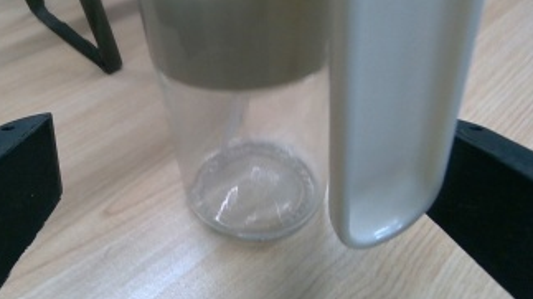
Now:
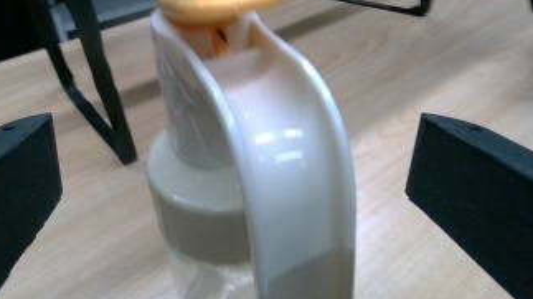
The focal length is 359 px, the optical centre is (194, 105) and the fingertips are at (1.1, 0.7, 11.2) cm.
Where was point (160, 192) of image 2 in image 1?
out of view
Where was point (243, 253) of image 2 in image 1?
[278, 70]
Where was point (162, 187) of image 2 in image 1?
out of view
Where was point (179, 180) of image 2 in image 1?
out of view
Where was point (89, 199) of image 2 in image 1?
[70, 108]
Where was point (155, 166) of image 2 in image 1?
out of view
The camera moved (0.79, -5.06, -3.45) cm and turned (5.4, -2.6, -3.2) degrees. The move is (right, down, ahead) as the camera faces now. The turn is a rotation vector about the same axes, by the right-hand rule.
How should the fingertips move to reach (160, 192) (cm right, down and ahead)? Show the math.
In image 1: out of view, so can't triangulate
Estimated depth ~ 12.4 cm
Right of the camera = (x - centre x) * depth / focal length = (160 - 194) * 12.4 / 359 = -1.2 cm
Down from the camera = (y - centre y) * depth / focal length = (192 - 105) * 12.4 / 359 = 3.0 cm
Offset = (right, down, depth) - fingertips = (-1.2, 3.0, 12.4) - (1.1, 0.7, 11.2) = (-2.3, 2.3, 1.2) cm
Is that point where the fingertips would close? no
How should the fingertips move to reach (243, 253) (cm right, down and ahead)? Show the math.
In image 1: (278, 70)
Lens distortion: small
Corrected for the turn = (278, 70) rotated by (-5.4, 2.6, 3.2) degrees = (296, 109)
Disparity in y = 109 - 253 = -144 px
Pixels from centre = 109 - 105 = 4 px
Depth = (focal length * move down - pixels from centre * move ahead) / disparity = (359 * (-5.06) - 4 * (-3.45)) / (-144) = (-1816.54 - (-13.8)) / (-144) = -1802.74 / (-144) = 12.5 cm
Right of the camera = (x - centre x) * depth / focal length = (243 - 194) * 12.5 / 359 = 1.7 cm
Down from the camera = (y - centre y) * depth / focal length = (253 - 105) * 12.5 / 359 = 5.2 cm
Offset = (right, down, depth) - fingertips = (1.7, 5.2, 12.5) - (1.1, 0.7, 11.2) = (0.6, 4.5, 1.3) cm
Is that point where the fingertips would close? no
